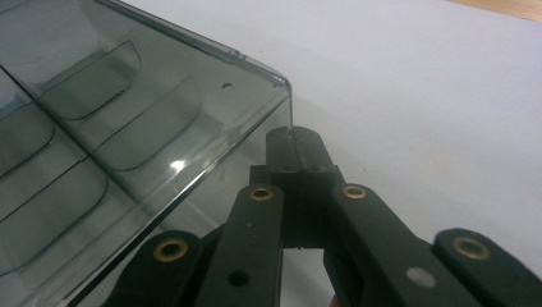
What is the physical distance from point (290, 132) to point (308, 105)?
5.8 centimetres

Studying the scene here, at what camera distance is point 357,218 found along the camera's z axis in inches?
2.47

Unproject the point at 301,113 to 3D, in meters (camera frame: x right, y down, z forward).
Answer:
(0.017, -0.022, 0.153)

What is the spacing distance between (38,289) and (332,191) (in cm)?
11.1

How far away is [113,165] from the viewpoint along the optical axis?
14.3 cm

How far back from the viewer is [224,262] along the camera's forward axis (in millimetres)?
52

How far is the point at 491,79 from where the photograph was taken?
15.3 centimetres

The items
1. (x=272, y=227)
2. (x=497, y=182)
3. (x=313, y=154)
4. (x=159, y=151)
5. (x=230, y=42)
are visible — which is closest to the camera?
(x=272, y=227)

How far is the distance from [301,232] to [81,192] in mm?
110

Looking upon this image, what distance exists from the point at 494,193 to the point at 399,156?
3.9cm

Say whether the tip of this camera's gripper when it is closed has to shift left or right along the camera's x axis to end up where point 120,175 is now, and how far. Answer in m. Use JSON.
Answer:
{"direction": "left", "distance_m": 0.083}

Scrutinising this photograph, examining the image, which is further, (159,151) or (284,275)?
(159,151)

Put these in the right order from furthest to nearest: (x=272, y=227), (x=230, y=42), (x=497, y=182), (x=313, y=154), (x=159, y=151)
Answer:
(x=230, y=42)
(x=159, y=151)
(x=497, y=182)
(x=313, y=154)
(x=272, y=227)

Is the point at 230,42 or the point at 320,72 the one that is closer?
the point at 320,72

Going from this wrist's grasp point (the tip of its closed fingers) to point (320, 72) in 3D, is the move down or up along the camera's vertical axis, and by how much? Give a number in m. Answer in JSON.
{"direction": "up", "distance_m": 0.056}

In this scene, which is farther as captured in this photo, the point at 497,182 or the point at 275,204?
the point at 497,182

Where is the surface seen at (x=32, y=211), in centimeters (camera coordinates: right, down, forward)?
(-10.7, 2.6, 12.4)

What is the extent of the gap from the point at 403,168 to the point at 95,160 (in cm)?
15.5

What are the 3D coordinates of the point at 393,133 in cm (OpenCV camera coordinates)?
(6.1, -1.0, 13.9)

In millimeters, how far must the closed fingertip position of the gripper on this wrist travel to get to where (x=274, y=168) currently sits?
32

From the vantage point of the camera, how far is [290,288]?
0.103 m

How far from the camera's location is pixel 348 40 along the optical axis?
18.7 cm

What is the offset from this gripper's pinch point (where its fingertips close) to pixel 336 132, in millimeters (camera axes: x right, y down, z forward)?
(25, -17, 30)

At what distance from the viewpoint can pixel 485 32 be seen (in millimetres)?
178

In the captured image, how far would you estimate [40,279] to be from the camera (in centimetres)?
10.3

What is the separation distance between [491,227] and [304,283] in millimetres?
76

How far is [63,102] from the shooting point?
7.18 inches
